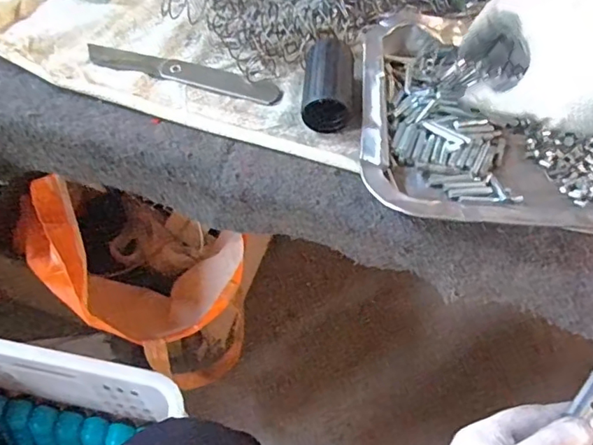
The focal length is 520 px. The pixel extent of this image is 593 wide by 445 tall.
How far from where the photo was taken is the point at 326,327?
93.0cm

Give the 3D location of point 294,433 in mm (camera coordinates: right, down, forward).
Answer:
(-3, 332, 824)

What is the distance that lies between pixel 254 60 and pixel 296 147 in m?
0.09

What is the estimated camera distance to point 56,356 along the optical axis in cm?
57.5

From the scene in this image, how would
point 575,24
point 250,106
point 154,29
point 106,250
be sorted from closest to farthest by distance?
point 575,24 → point 250,106 → point 154,29 → point 106,250

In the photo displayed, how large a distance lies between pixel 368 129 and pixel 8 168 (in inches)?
11.08

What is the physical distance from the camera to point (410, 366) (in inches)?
35.12

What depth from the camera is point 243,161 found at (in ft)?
1.14

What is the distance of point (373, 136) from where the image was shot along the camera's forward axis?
1.110 feet

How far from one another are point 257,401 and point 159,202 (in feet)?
1.77

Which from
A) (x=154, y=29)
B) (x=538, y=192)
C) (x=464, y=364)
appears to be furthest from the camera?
(x=464, y=364)

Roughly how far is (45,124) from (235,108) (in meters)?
0.13

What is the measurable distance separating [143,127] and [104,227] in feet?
1.43

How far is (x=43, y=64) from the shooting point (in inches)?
14.82

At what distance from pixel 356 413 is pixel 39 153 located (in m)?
0.66

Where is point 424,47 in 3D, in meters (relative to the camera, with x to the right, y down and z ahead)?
(0.095, -0.130, 0.388)

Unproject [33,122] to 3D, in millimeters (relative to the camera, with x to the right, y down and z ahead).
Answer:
(-182, -70, 363)

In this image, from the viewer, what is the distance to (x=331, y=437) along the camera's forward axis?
83.0cm

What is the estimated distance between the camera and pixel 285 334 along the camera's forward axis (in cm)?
91.0

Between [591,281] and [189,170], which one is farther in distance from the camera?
[189,170]

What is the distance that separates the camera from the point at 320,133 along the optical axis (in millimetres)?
361

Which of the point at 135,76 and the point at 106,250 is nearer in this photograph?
the point at 135,76

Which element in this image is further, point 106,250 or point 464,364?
point 464,364
